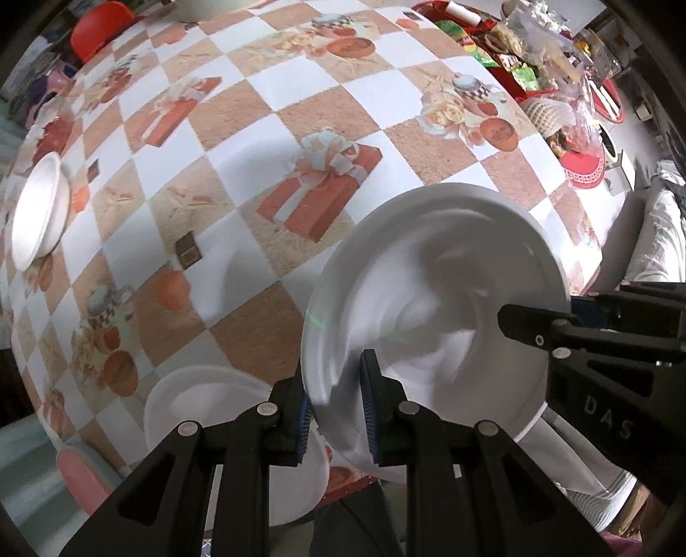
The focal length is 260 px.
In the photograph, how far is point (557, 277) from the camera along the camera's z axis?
10.5 cm

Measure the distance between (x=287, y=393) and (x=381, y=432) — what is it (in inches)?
1.46

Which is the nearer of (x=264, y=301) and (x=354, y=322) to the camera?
(x=354, y=322)

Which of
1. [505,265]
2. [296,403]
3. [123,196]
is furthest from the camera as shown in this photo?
[123,196]

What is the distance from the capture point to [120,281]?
187 mm

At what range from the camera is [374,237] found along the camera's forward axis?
10.4cm

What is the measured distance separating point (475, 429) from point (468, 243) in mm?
93

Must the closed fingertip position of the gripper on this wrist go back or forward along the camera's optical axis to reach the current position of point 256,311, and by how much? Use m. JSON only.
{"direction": "forward", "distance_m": 0.064}

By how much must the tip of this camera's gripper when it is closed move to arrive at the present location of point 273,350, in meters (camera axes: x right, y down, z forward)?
(-0.048, 0.009, 0.066)

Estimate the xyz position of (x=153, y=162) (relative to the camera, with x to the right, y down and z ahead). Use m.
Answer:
(-0.176, -0.126, 0.187)

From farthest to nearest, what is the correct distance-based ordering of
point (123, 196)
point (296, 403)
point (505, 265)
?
point (123, 196), point (505, 265), point (296, 403)

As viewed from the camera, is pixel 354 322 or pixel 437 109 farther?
pixel 437 109

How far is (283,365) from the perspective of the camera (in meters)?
0.197

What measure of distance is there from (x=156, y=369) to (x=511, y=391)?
0.901 feet

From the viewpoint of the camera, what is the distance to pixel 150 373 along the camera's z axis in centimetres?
19.0

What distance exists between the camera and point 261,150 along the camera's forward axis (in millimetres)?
193

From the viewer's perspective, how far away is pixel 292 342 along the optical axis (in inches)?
7.76

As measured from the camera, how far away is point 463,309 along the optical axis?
0.455 feet

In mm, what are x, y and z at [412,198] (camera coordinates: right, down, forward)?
(31, -38, 99)

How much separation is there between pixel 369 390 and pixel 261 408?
0.039 meters

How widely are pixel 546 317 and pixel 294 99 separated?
0.832 feet

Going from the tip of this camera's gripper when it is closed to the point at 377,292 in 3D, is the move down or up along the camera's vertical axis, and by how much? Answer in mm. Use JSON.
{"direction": "up", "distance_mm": 35}

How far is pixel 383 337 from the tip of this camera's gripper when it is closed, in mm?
28

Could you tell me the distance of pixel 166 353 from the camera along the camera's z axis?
19.1 cm

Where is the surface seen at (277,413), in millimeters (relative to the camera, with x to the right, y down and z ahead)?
(-19, 38, 77)

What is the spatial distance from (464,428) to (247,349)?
6.57 inches

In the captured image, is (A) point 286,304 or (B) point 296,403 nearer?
(B) point 296,403
